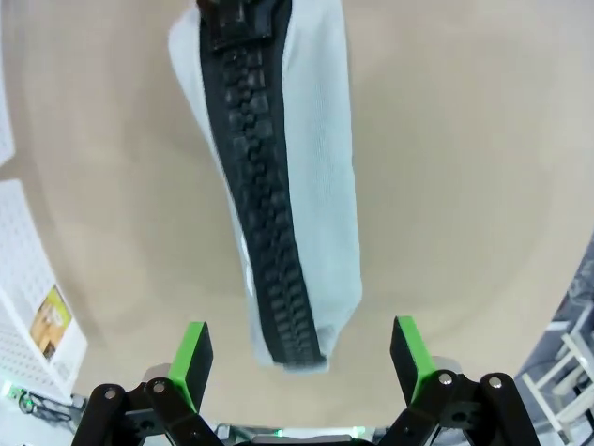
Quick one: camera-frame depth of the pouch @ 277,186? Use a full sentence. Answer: The range from the camera to the pouch @ 277,186 is 0.117 m.
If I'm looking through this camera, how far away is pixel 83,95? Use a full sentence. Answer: Seen from the camera, pixel 83,95 lies at a depth of 0.184 m.
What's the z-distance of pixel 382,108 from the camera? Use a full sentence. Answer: Pixel 382,108 appears at a camera distance of 0.188 m.
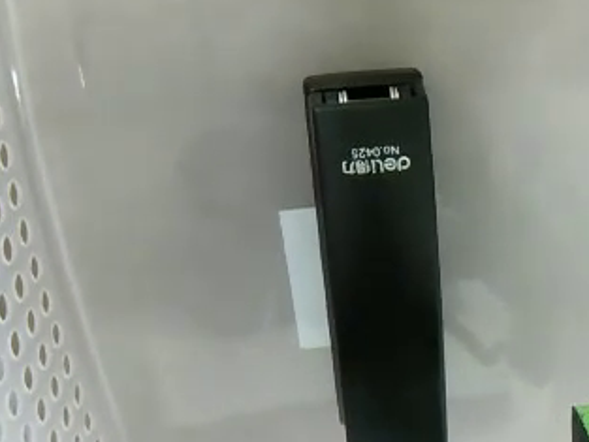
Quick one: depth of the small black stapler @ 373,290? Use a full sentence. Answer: The range from the camera to the small black stapler @ 373,290 is 0.175 m.
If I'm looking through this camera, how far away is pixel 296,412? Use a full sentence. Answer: Seen from the camera, pixel 296,412 lies at a depth of 0.235 m.
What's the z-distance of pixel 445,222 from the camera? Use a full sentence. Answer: Pixel 445,222 appears at a camera distance of 0.213 m.
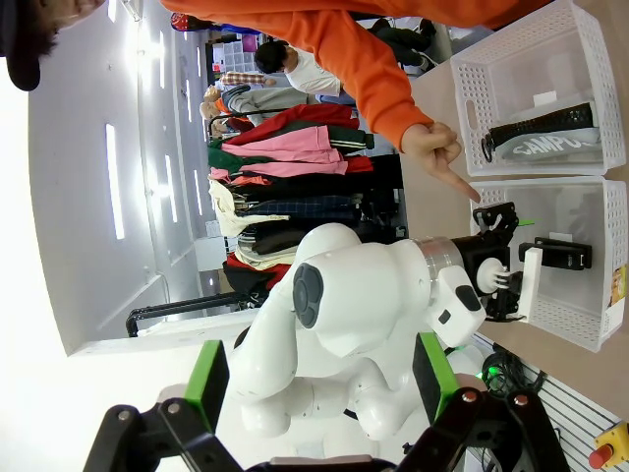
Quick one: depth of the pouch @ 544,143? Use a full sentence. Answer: The range from the camera to the pouch @ 544,143 is 0.387 m.
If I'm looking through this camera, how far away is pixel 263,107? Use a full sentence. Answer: Seen from the camera, pixel 263,107 lies at a depth of 2.613 m.
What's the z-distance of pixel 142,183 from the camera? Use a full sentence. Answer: Pixel 142,183 appears at a camera distance of 3.591 m.
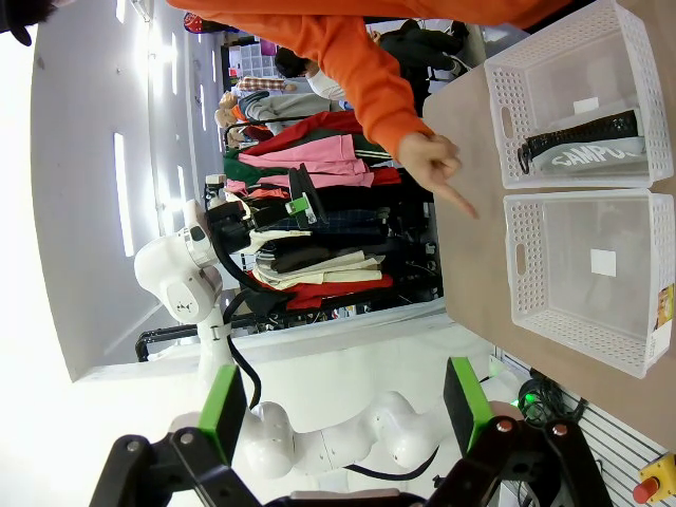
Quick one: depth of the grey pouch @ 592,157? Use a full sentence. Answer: The range from the camera to the grey pouch @ 592,157 is 0.387 m.
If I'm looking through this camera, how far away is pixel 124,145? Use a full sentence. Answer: Seen from the camera, pixel 124,145 lies at a depth of 2.990 m.
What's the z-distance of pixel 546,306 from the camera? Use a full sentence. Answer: Pixel 546,306 appears at a camera distance of 0.593 m.
